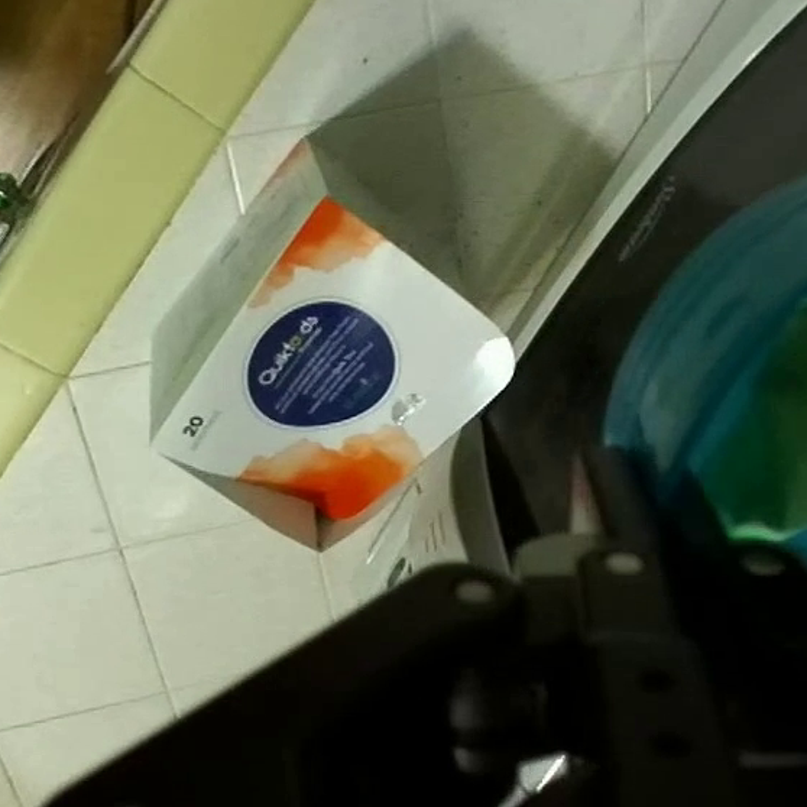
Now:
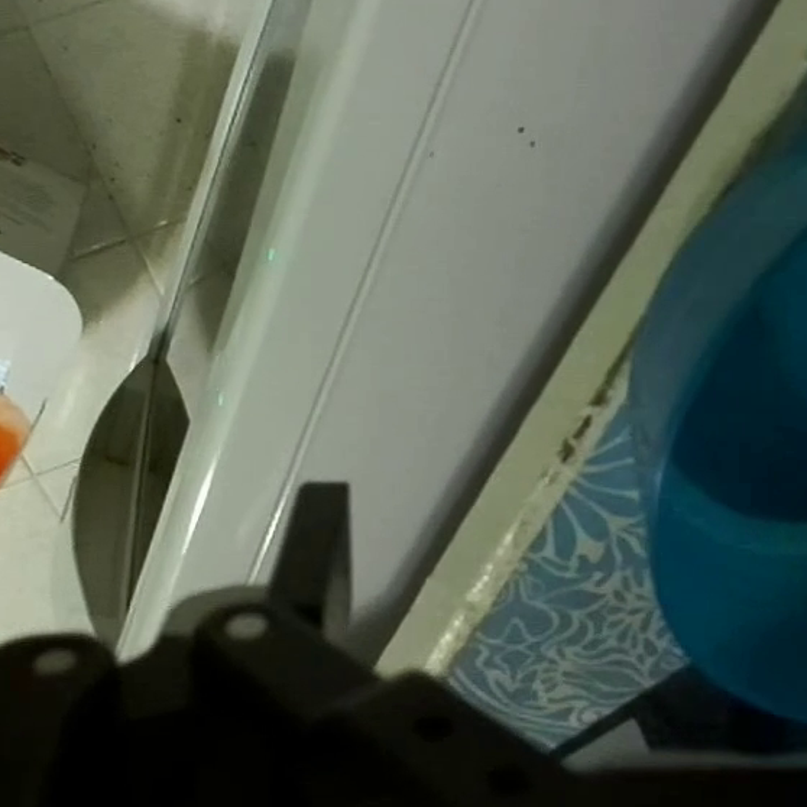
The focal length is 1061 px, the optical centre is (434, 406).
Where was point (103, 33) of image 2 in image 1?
[501, 118]
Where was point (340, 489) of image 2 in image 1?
moved
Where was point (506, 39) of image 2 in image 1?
out of view
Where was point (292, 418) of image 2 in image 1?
out of view
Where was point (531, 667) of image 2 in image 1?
out of view
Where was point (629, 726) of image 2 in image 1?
out of view
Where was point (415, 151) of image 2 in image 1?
out of view
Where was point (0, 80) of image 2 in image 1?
[402, 143]
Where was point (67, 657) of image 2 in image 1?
on the gripper
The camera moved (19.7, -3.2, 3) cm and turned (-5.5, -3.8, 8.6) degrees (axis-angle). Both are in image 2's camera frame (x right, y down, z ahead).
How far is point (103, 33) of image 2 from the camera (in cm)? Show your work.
Same point in image 1: (501, 118)
Lens distortion: small
With the camera's turn undone = (501, 118) rotated by (5.5, 3.8, -8.6) degrees = (522, -9)
Shift in x = 522 - 103 = 419 px
Pixels from centre = 522 - 434 = 88 px
Depth = (focal length * move right - pixels from centre * move ahead) / shift = (1061 * 19.7 - 88 * 3) / 419 = (20901.7 - 264) / 419 = 20637.7 / 419 = 49.3 cm
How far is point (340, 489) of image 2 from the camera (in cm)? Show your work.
Same point in image 1: it moved, so can't triangulate
Depth ~ 15.3 cm
